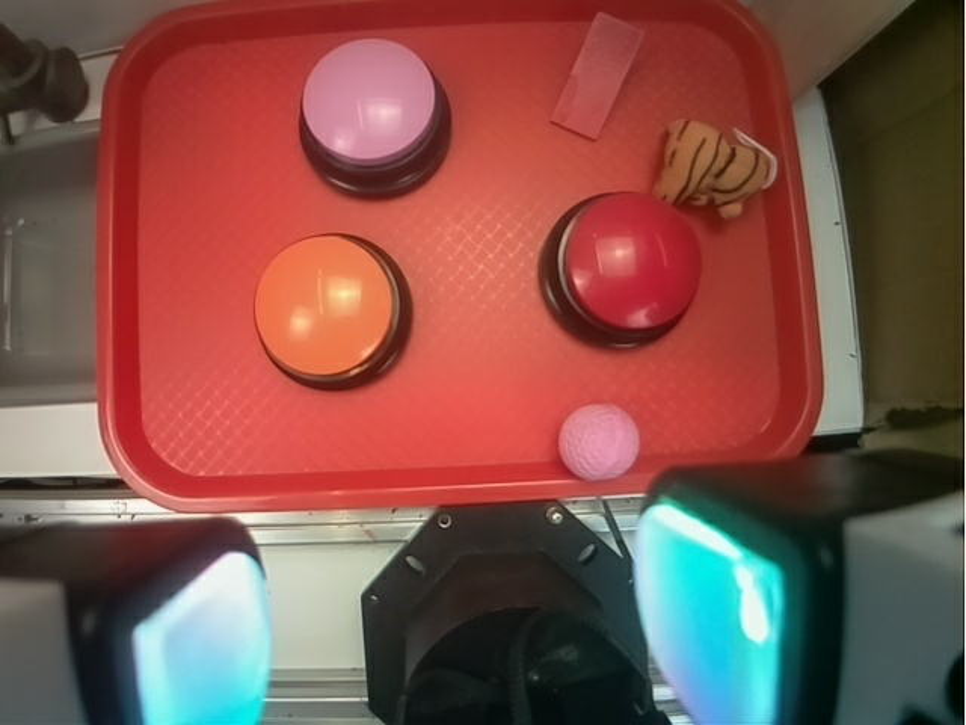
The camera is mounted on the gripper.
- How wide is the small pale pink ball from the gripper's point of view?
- I'd estimate 4.2 cm.
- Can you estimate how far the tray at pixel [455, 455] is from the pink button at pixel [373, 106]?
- They're about 19.5 cm apart.
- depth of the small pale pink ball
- Roughly 25.2 cm from the viewpoint.
